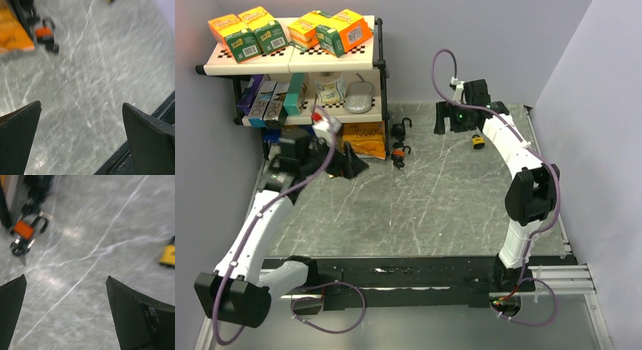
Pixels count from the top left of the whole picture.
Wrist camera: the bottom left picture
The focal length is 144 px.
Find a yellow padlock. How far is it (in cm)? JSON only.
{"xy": [174, 253], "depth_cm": 26.7}
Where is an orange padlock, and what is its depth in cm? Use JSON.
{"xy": [23, 229], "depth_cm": 33.6}
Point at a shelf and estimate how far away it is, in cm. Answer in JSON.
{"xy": [0, 200], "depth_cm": 29.6}
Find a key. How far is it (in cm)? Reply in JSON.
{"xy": [22, 251], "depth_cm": 35.3}
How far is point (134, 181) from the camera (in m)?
0.293
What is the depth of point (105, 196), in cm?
30.8
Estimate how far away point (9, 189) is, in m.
0.325
